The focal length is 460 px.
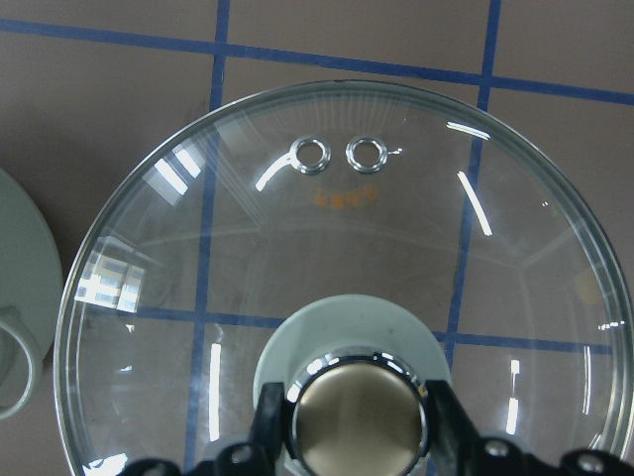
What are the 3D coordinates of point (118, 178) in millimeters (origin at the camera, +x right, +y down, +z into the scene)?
(-178, -49, 399)

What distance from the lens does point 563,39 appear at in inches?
15.98

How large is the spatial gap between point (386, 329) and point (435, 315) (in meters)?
0.283

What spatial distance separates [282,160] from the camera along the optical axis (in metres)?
0.222

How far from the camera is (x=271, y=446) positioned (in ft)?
0.393

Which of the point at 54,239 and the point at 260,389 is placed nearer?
the point at 260,389

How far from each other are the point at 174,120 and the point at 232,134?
0.220m

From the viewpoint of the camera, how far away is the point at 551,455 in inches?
14.21

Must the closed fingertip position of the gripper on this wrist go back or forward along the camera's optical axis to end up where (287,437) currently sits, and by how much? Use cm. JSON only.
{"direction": "back", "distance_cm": 2.0}

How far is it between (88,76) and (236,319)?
242 mm

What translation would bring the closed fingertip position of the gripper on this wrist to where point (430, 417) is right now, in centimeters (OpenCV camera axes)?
(2.3, -0.2, -1.5)

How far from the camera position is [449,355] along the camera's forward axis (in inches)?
17.14

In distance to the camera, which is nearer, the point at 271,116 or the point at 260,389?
the point at 260,389

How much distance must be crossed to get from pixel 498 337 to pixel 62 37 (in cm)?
47.1

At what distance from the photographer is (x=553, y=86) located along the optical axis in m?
0.411

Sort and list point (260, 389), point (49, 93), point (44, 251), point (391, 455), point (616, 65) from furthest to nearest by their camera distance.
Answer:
point (616, 65) → point (49, 93) → point (44, 251) → point (260, 389) → point (391, 455)

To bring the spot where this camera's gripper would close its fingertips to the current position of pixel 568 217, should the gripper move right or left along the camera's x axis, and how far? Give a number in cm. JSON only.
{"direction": "right", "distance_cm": 9.7}

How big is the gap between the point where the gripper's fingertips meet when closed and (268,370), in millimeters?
32

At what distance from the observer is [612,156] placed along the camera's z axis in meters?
0.422

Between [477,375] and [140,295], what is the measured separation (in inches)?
13.41

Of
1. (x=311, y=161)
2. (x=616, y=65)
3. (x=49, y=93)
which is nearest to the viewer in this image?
(x=311, y=161)

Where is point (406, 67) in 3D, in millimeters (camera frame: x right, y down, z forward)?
(73, -146, 401)

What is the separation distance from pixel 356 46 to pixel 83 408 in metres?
0.338

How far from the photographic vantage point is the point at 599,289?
0.198 m

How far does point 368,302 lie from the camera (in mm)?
160

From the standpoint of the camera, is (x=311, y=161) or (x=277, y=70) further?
(x=277, y=70)

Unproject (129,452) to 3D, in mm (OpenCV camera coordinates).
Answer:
(-93, 104, 218)
